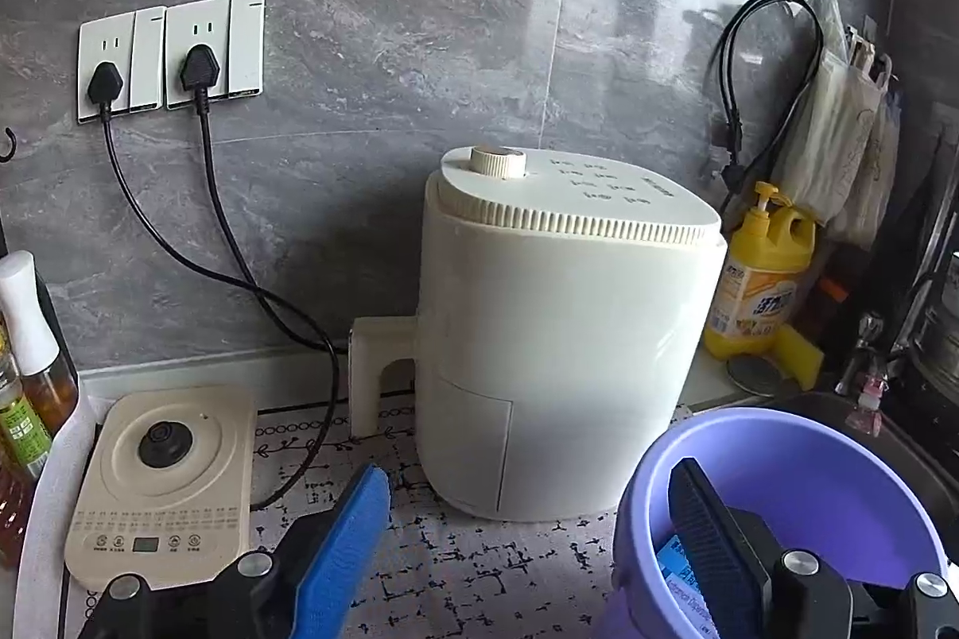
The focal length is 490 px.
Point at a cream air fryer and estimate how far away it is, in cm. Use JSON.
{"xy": [567, 342], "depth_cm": 28.6}
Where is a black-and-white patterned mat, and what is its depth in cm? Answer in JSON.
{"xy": [463, 637], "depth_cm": 29.1}
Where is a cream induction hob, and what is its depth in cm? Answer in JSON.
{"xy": [161, 486], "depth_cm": 31.0}
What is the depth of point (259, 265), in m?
0.404
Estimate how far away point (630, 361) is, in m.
0.305
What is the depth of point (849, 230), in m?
0.590
